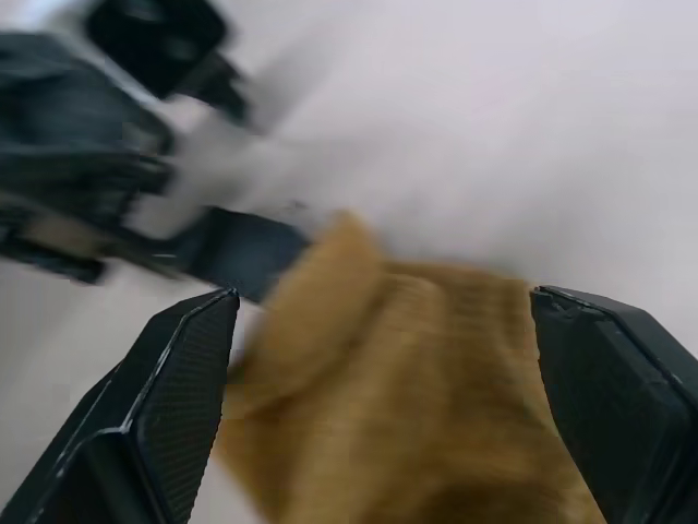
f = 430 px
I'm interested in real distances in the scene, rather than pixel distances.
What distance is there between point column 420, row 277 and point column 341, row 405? 52mm
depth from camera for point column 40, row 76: 118mm
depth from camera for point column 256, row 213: 187mm
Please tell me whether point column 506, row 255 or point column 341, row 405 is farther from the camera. Point column 506, row 255
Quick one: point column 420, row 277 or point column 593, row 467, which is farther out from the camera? Point column 420, row 277
